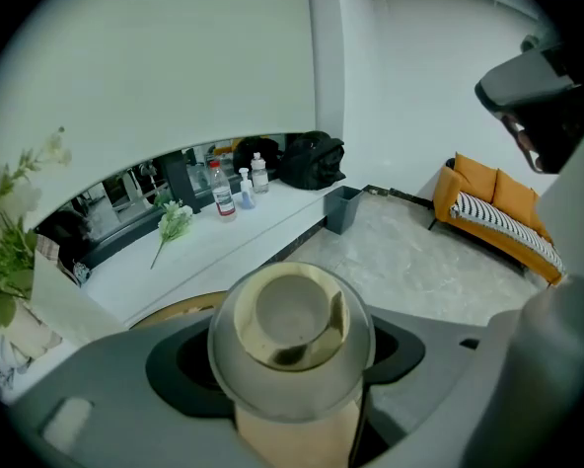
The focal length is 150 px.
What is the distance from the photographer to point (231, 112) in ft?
1.638

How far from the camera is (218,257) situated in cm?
52.9

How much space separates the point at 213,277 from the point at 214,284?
0.124 feet

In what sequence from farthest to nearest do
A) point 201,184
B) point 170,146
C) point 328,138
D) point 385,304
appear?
point 201,184 > point 328,138 > point 385,304 > point 170,146

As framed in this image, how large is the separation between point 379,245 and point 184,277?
3.695 feet

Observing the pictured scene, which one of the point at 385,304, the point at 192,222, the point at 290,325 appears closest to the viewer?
the point at 290,325

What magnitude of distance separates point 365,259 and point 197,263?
2.943ft

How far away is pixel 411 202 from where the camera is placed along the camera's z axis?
148.7cm

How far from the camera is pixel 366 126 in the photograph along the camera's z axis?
107.0cm

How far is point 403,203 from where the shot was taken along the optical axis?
1.471 metres

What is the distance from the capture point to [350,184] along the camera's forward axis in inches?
48.71

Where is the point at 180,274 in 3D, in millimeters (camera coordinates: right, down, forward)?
(-381, 139, 426)

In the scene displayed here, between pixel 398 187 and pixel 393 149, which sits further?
pixel 398 187

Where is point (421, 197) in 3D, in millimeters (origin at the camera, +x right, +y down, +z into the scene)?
(1542, -431, 1422)

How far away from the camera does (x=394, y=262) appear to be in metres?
0.836

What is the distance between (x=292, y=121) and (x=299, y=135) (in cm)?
13.1

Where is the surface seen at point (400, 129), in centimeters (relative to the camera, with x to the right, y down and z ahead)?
(118.7, -114.7, 122.8)

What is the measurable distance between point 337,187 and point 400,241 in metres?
0.628

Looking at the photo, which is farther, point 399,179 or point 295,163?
point 399,179

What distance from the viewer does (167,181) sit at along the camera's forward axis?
1.656ft

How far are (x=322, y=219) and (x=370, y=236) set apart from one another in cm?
39.1

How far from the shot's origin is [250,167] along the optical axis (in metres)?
1.001

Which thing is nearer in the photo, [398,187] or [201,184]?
[201,184]
